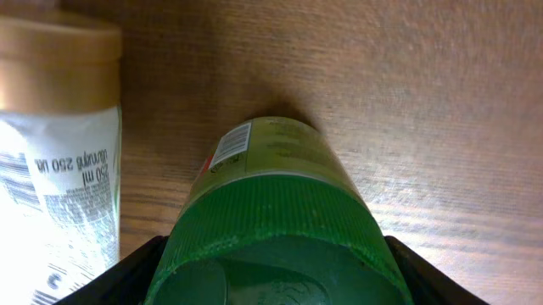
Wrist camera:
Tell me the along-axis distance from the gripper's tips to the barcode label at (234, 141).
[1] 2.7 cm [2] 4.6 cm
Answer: [1] 2.7 cm
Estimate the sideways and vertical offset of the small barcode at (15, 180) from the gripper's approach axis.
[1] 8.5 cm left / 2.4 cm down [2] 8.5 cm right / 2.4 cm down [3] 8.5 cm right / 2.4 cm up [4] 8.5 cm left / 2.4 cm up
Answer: [4] 8.5 cm left / 2.4 cm up
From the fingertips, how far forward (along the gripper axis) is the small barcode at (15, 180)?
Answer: 0.7 cm
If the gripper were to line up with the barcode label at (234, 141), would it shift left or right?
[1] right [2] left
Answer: [2] left
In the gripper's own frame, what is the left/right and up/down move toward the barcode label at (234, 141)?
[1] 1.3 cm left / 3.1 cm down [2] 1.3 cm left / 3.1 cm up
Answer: [2] 1.3 cm left / 3.1 cm up
